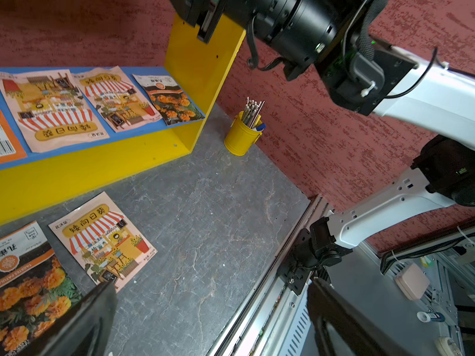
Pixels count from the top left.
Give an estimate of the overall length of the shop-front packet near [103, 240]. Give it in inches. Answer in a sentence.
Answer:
Measured end to end, the shop-front packet near [103, 240] is approximately 6.8 inches.
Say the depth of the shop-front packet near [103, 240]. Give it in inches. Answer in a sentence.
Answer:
The camera sees the shop-front packet near [103, 240] at a depth of 15.6 inches.
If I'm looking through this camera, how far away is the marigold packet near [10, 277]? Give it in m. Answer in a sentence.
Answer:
The z-distance from the camera to the marigold packet near [10, 277] is 0.313 metres.
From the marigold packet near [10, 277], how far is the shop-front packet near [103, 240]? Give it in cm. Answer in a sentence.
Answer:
The marigold packet near [10, 277] and the shop-front packet near [103, 240] sit about 13.4 centimetres from each other.
